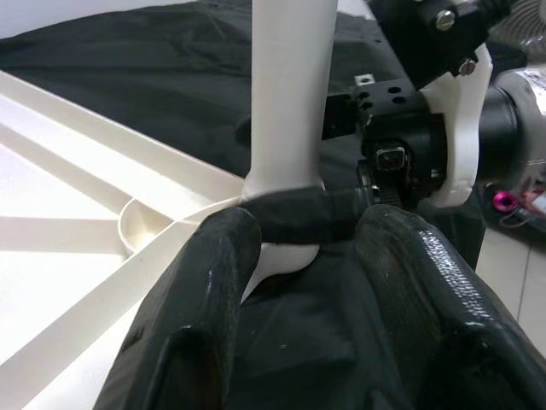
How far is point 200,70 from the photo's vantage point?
0.402m

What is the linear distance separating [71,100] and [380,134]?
0.333 m

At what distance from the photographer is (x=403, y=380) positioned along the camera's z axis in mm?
69

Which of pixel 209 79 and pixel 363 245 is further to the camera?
pixel 209 79

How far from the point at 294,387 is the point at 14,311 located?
0.157 metres

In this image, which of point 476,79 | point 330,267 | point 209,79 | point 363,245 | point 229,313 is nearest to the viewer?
point 229,313

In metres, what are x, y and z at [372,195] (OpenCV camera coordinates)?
(0.041, -0.004, 0.150)

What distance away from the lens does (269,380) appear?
181mm

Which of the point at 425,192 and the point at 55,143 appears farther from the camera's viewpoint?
the point at 55,143

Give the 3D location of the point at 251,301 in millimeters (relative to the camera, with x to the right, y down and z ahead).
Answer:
(-15, 59, 214)

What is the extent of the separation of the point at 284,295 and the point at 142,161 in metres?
0.148

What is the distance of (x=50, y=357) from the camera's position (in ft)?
0.499

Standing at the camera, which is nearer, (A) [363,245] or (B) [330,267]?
(A) [363,245]

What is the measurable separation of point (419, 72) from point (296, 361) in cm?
15.2

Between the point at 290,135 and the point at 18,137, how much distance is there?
259mm

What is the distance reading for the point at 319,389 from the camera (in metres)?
0.179

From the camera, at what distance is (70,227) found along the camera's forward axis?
224mm

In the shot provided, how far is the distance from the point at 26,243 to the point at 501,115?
0.903ft

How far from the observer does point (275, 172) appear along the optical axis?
6.98 inches

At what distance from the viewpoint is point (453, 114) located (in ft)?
0.456

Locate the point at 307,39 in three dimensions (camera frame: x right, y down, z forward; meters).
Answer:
(0.013, -0.070, 0.148)

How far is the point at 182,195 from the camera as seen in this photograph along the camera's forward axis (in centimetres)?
24.2

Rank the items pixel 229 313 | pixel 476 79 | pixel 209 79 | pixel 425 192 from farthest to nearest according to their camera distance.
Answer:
pixel 209 79
pixel 425 192
pixel 476 79
pixel 229 313
